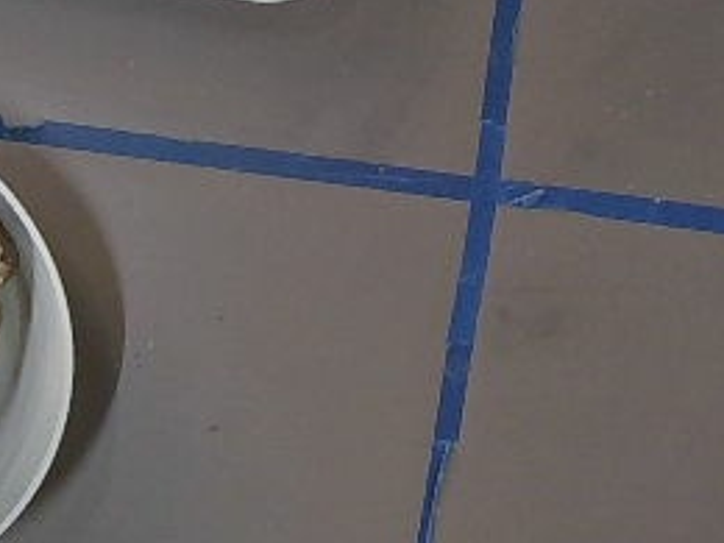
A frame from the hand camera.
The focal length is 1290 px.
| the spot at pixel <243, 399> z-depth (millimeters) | 518 |
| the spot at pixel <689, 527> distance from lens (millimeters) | 525 |
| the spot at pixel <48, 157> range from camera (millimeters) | 502 |
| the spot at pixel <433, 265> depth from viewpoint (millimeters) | 507 |
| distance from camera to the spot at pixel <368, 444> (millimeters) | 520 |
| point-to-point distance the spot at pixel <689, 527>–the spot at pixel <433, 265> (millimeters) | 148 |
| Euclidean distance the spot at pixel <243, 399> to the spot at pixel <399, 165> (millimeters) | 112 |
